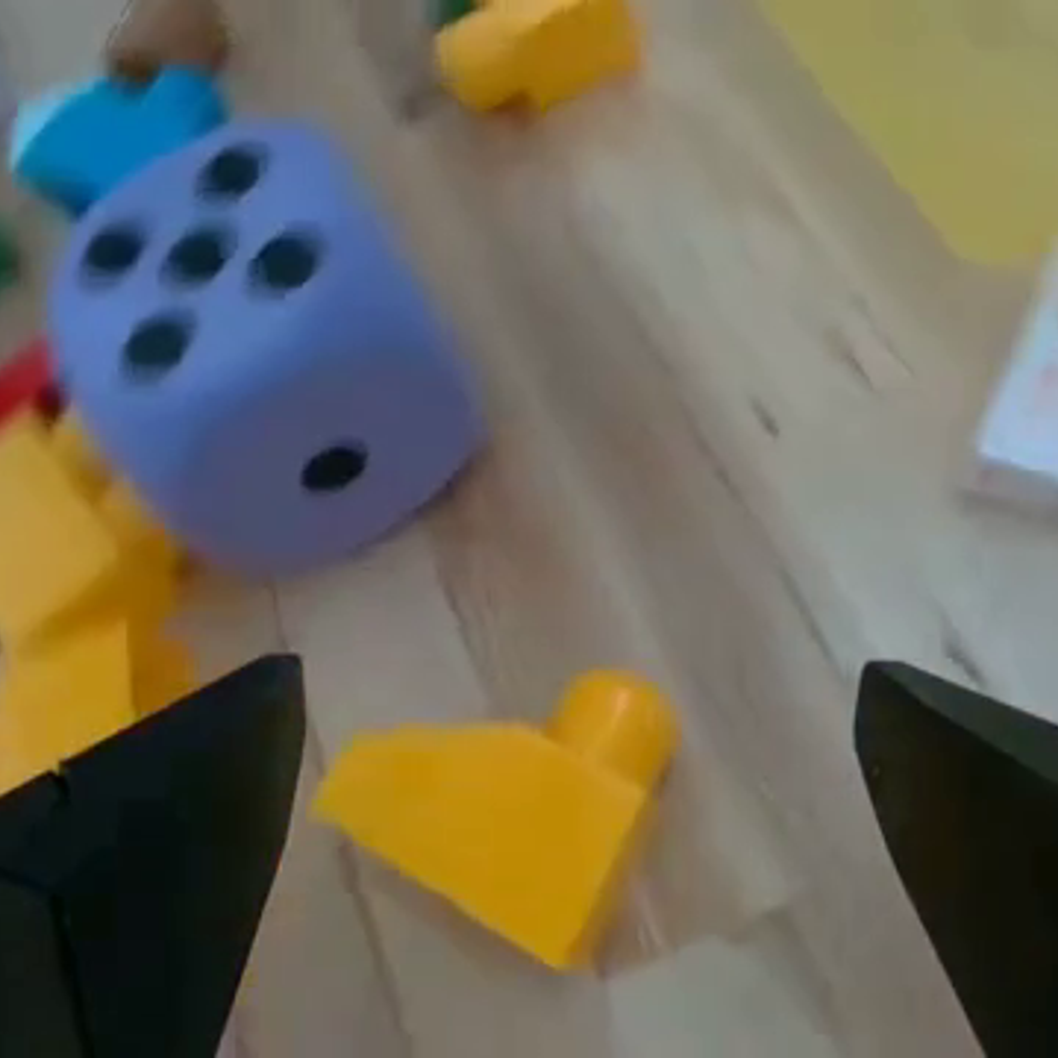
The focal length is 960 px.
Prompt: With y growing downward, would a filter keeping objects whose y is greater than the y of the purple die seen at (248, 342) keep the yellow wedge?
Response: yes

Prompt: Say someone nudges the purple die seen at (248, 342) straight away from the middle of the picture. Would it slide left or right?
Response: left

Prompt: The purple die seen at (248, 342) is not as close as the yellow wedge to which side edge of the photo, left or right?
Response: right

